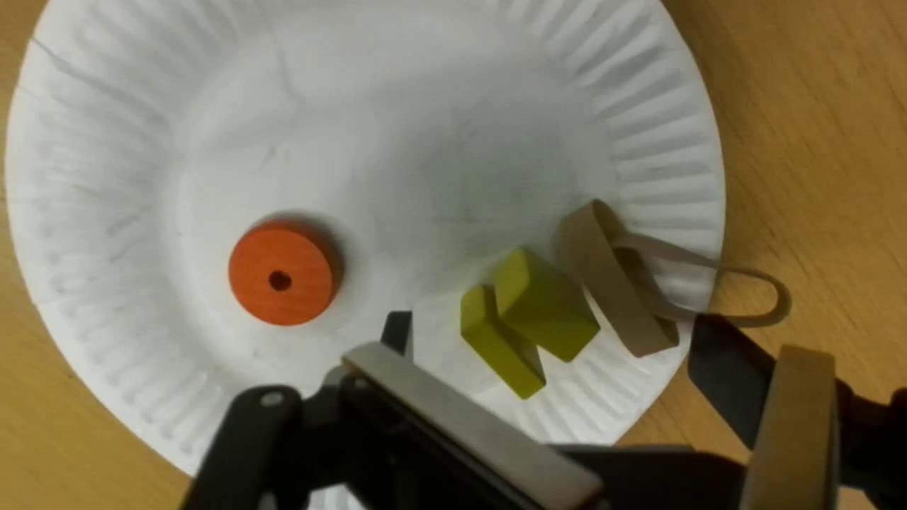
Guess the length of the yellow-green block at x=505, y=349.
(A) 8.4cm
(B) 4.0cm
(B)
gripper aperture needed for the yellow-green block at x=505, y=349?
(A) 1.4cm
(B) 2.6cm
(A)
Please tell me the depth of the yellow-green block at x=505, y=349 as seen from the camera.
(A) 4.8cm
(B) 2.6cm
(C) 16.6cm
(D) 8.9cm
(C)
camera to the white plate distance pls
(A) 17.1cm
(B) 28.3cm
(A)
